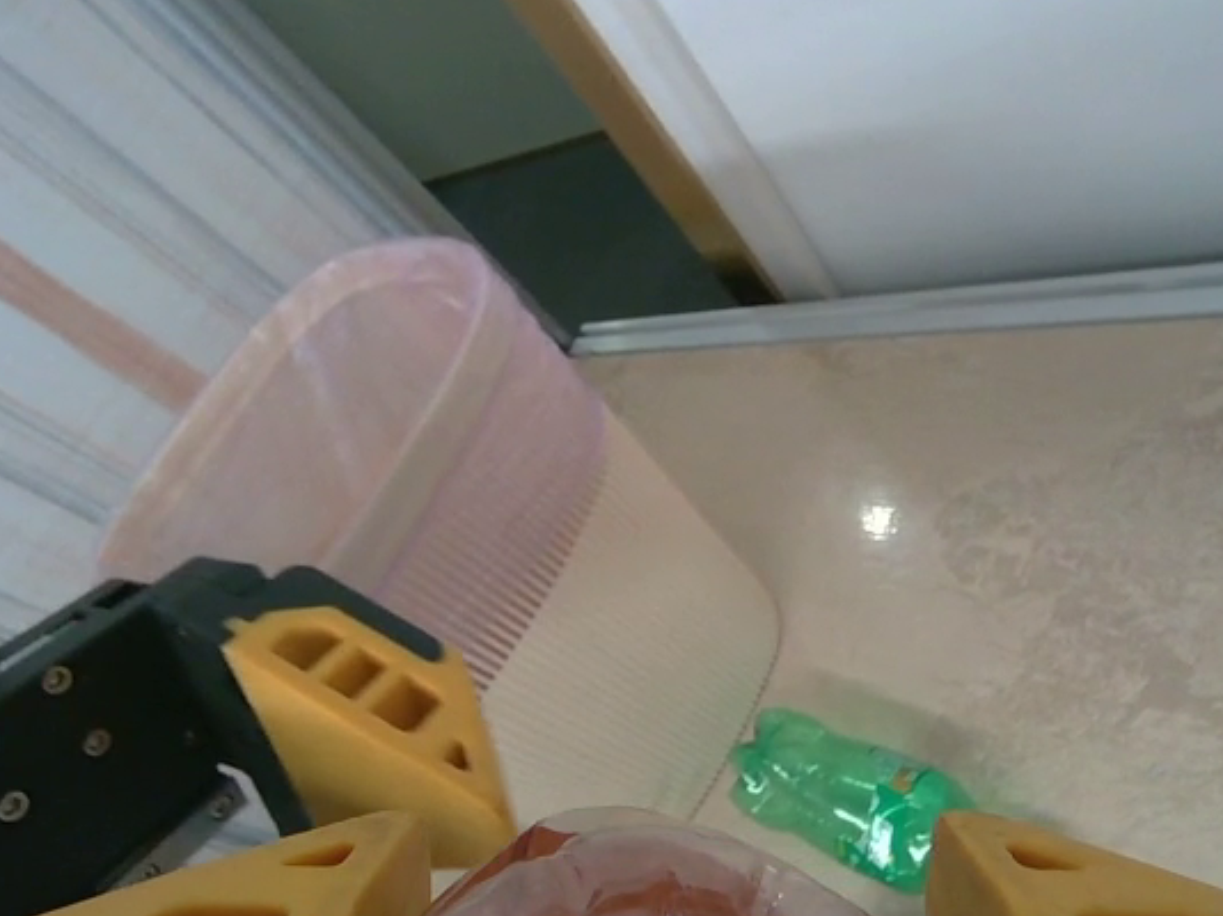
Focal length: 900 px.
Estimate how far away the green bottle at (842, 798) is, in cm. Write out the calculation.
Actual span ≈ 5.5 cm
Edges: (820, 848), (867, 746)
Apparent span = sqrt((867 - 820)^2 + (848 - 746)^2) = 112 px
Distance = focal length * actual span / apparent span = 900 * 5.5 / 112 = 44.2 cm
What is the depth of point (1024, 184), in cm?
62.0
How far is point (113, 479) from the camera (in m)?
0.68
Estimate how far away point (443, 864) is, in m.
0.16
